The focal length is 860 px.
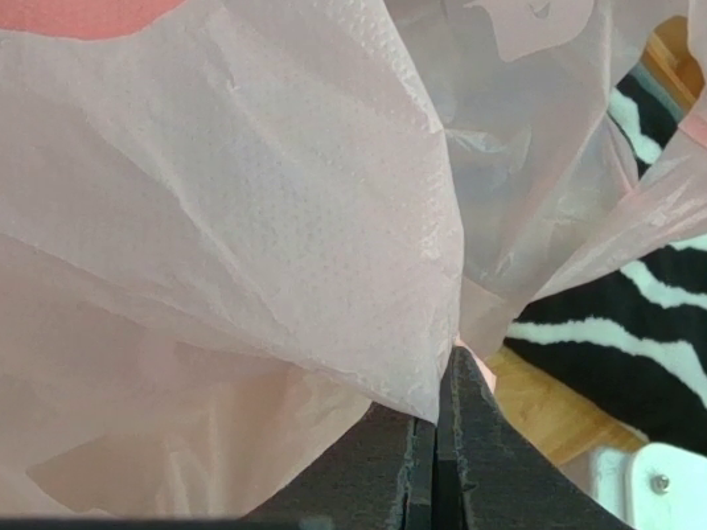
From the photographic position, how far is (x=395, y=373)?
11.5cm

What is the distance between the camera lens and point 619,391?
0.53 meters

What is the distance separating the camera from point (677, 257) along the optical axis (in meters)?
0.59

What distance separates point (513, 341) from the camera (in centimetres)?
50.8

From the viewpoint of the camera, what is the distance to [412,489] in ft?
0.29
